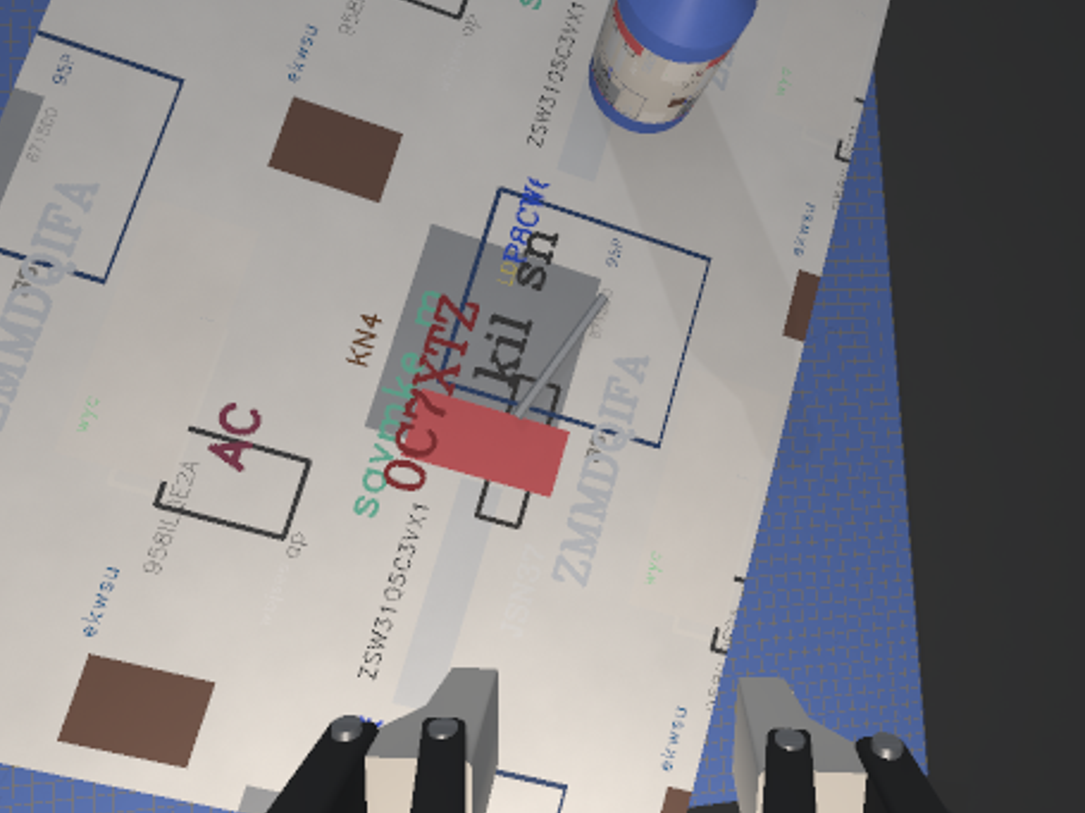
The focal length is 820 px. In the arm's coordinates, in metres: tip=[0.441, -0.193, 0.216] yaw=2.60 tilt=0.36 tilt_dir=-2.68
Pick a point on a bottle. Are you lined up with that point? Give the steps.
Bottle: at (676, 10)
Spot straight below the gripper: (514, 549)
Gap right in the image ≈ 0.052 m
Gap up in the image ≈ 0.241 m
Image right, in the arm's axes = (cos(yaw), sin(yaw)) = (cos(2.60), sin(2.60)) = (-0.857, 0.516)
Image up, in the arm's axes = (-sin(yaw), cos(yaw)) = (-0.516, -0.857)
Move = gap right × image right + gap up × image up = 0.052 × (-0.857, 0.516) + 0.241 × (-0.516, -0.857) = (-0.169, -0.180) m
Goal = tip + move = (0.441, -0.193) + (-0.169, -0.180) = (0.272, -0.373) m
Length of the move = √((-0.169)² + (-0.180)²) = 0.247 m
Lined up (within 0.02 m)? 0.247 ≥ 0.02, so no
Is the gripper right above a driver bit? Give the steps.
Driver bit: at (559, 356)
Spot straight below the gripper: (514, 549)
Gap right in the image ≈ 0.019 m
Gap up in the image ≈ 0.102 m
Image right, in the arm's axes = (cos(yaw), sin(yaw)) = (cos(2.60), sin(2.60)) = (-0.857, 0.516)
Image up, in the arm's axes = (-sin(yaw), cos(yaw)) = (-0.516, -0.857)
Move = gap right × image right + gap up × image up = 0.019 × (-0.857, 0.516) + 0.102 × (-0.516, -0.857) = (-0.069, -0.078) m
Goal = tip + move = (0.441, -0.193) + (-0.069, -0.078) = (0.372, -0.271) m
Length of the move = √((-0.069)² + (-0.078)²) = 0.104 m
Lined up (within 0.02 m)? 0.104 ≥ 0.02, so no
